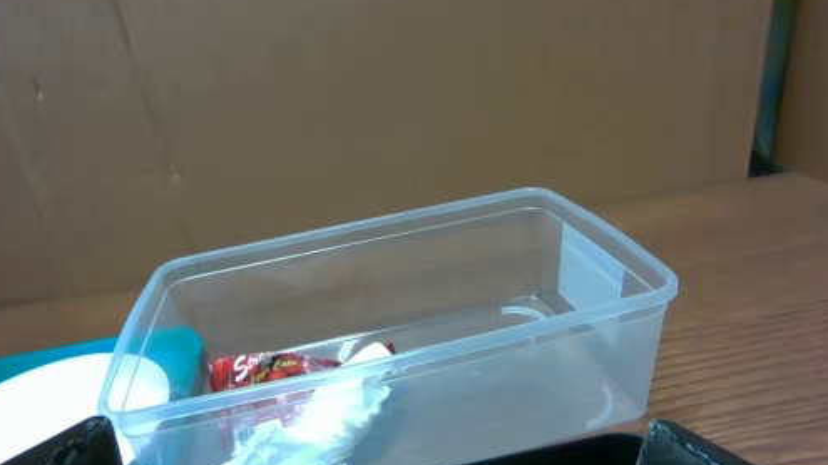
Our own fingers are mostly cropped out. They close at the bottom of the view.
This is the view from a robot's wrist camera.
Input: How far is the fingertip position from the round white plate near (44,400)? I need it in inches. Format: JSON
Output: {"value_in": 16.7}
